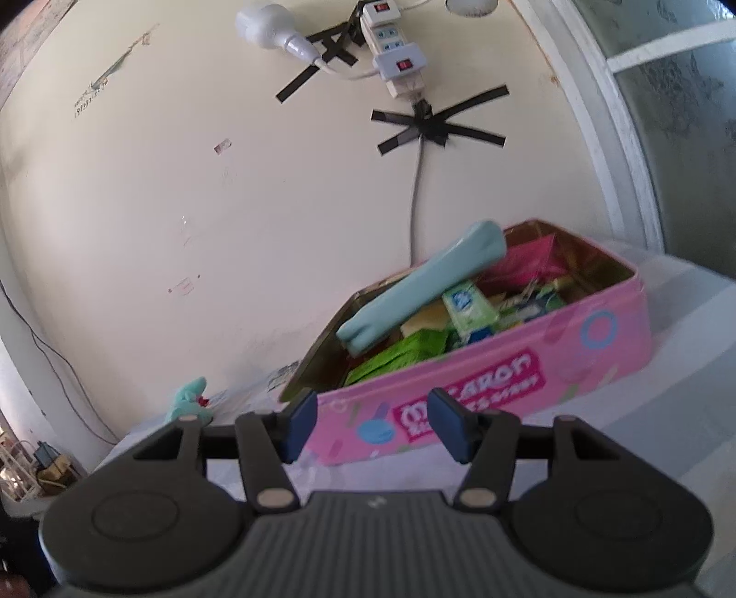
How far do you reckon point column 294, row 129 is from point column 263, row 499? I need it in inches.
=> About 20.9 inches, straight-line.
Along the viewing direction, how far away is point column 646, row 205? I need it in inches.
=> Roughly 16.3 inches.
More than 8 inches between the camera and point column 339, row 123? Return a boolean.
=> true
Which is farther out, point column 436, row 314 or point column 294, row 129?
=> Probably point column 294, row 129.
